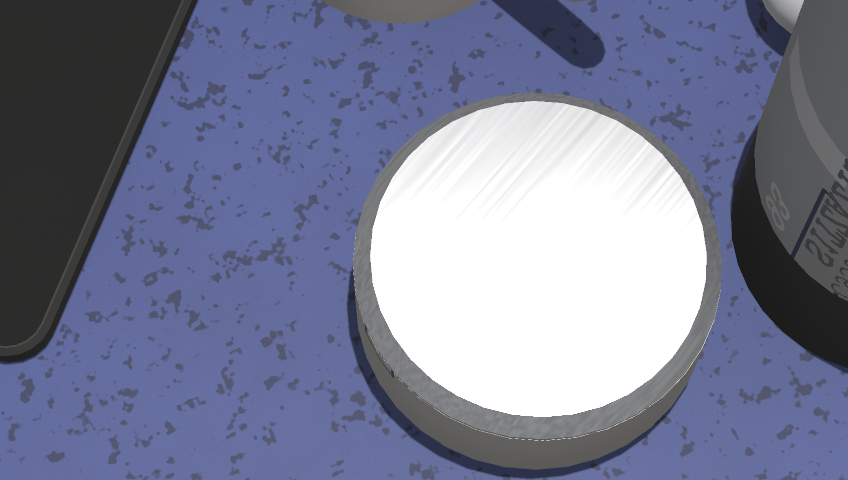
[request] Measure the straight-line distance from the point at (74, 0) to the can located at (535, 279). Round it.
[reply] approx 14 cm
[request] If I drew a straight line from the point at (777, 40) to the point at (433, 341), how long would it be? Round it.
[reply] It's about 13 cm.
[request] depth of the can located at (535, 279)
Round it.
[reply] 49 cm from the camera.
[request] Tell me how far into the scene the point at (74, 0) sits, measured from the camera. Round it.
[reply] Depth: 55 cm.
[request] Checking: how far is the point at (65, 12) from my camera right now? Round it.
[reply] Estimated at 54 cm.
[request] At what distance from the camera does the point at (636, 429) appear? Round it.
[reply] Estimated at 50 cm.
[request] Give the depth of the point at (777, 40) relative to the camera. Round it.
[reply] Close to 55 cm.
